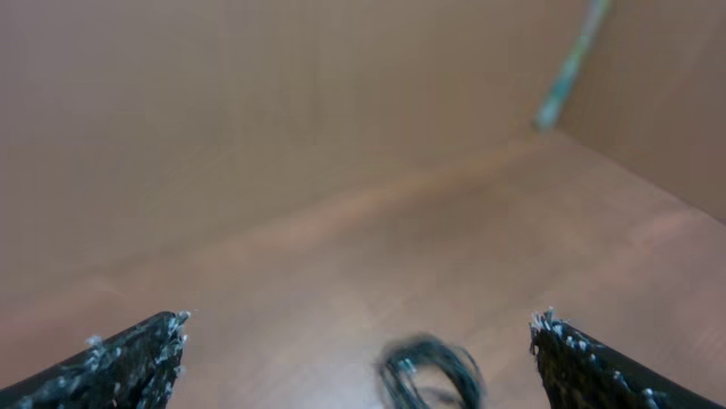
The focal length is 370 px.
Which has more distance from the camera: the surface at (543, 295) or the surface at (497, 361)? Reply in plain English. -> It's the surface at (543, 295).
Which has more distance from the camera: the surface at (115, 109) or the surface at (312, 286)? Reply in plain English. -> It's the surface at (312, 286).
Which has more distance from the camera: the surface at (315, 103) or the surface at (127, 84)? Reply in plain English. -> It's the surface at (315, 103).
